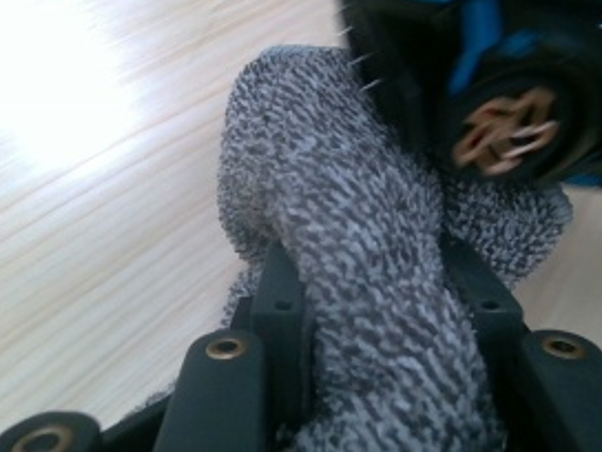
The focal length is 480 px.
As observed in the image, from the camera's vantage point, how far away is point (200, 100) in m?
0.236

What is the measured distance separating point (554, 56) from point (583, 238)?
14.8 cm

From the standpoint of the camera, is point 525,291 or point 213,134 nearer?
point 525,291

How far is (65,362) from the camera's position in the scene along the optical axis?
0.156 m

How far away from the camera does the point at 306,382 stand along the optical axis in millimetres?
73

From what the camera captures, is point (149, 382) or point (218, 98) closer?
point (149, 382)

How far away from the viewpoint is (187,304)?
17.1cm

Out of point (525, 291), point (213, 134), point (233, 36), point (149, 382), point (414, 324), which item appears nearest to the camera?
point (414, 324)

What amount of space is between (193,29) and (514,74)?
225 millimetres

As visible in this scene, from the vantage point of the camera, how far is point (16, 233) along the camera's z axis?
0.604 feet

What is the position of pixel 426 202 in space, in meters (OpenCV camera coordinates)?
(0.022, -0.004, 0.084)

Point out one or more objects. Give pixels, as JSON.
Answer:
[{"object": "grey knitted cloth", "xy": [372, 309]}]

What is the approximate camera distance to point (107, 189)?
199 millimetres

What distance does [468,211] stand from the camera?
0.301 feet

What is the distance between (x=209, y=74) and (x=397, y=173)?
189 mm

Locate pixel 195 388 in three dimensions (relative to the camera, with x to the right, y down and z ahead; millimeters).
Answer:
(-14, 21, 63)

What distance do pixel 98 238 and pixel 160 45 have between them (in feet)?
0.408

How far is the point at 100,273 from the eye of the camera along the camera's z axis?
17.6 centimetres
